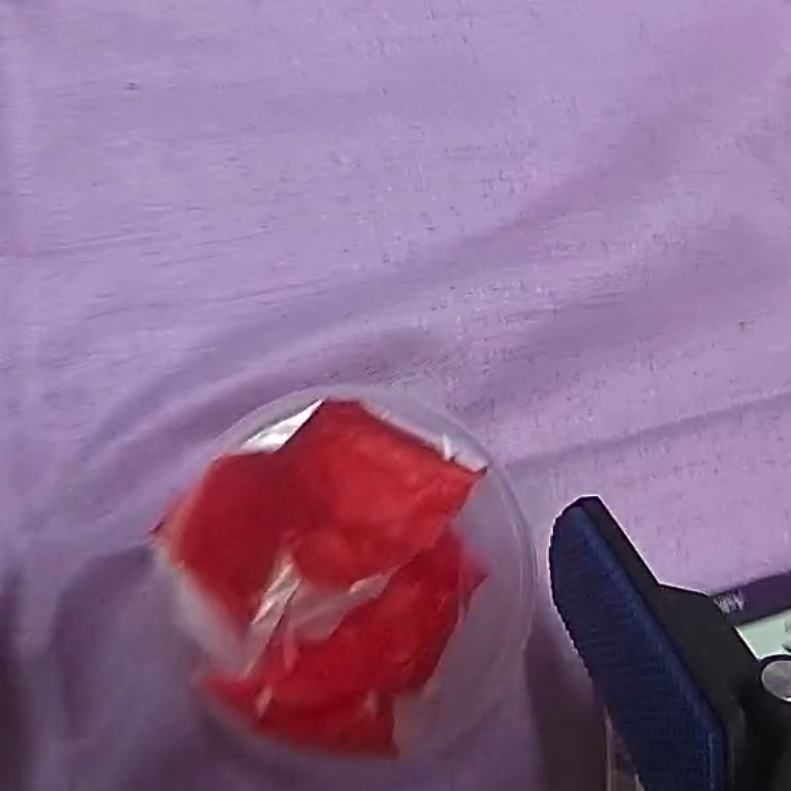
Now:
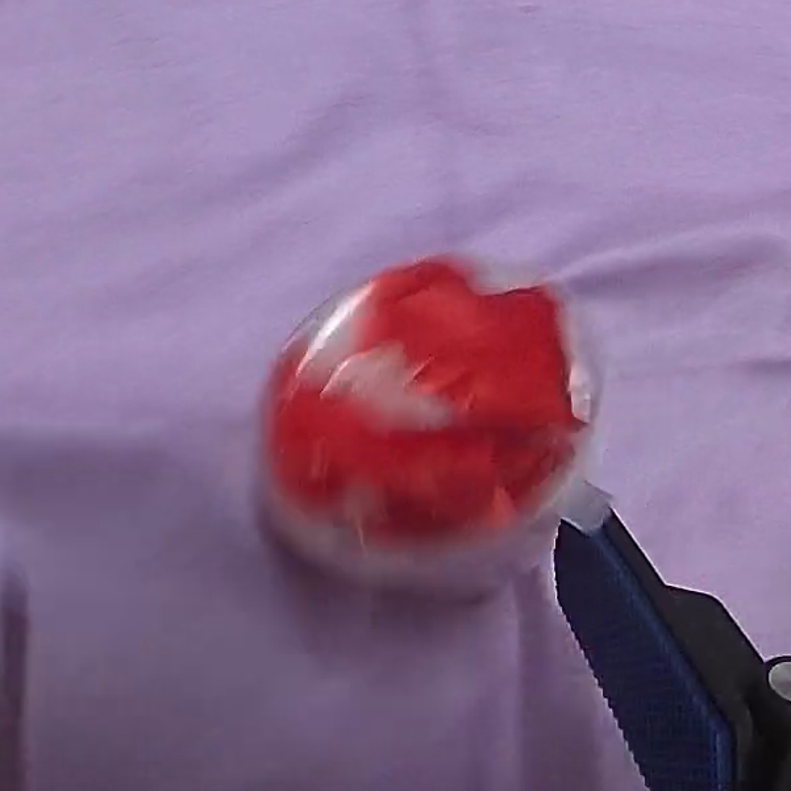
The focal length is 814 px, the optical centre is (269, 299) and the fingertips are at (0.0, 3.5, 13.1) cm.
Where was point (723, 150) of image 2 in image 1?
[360, 218]
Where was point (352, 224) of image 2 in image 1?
out of view
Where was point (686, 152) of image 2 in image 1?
[307, 231]
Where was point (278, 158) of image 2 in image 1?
out of view
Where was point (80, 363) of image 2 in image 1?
out of view
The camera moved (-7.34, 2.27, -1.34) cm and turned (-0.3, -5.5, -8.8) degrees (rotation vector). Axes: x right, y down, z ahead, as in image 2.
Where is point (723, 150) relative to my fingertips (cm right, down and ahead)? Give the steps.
In image 1: (360, 218)
Lens distortion: too large to triangulate
Depth by eye ≈ 17.7 cm
Right of the camera ≈ 11.3 cm
Down from the camera ≈ -3.7 cm
Offset = (right, down, depth) - fingertips = (11.3, -3.7, 17.7) - (0.0, 3.5, 13.1) = (11.3, -7.2, 4.6) cm
Between the fingers? no
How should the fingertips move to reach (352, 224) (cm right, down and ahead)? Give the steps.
In image 1: out of view, so can't triangulate
Depth by eye ≈ 16.6 cm
Right of the camera = (x - centre x) * depth / focal length = (352 - 269) * 16.6 / 814 = 1.7 cm
Down from the camera = (y - centre y) * depth / focal length = (224 - 299) * 16.6 / 814 = -1.5 cm
Offset = (right, down, depth) - fingertips = (1.7, -1.5, 16.6) - (0.0, 3.5, 13.1) = (1.7, -5.0, 3.5) cm
Between the fingers? no
